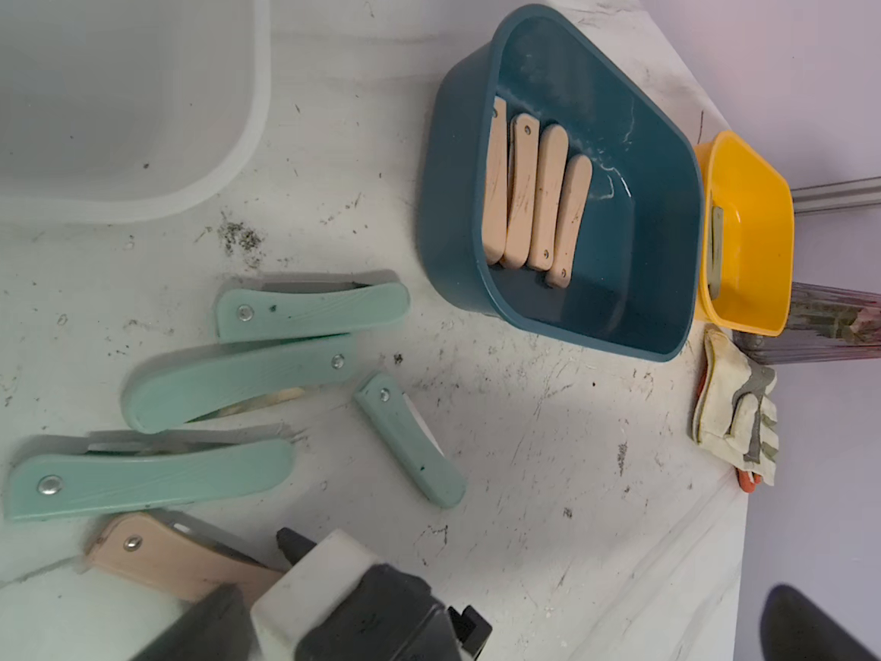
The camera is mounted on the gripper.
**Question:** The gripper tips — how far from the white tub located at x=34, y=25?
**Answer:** 24 centimetres

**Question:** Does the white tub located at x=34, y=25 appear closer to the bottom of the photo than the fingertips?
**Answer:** no

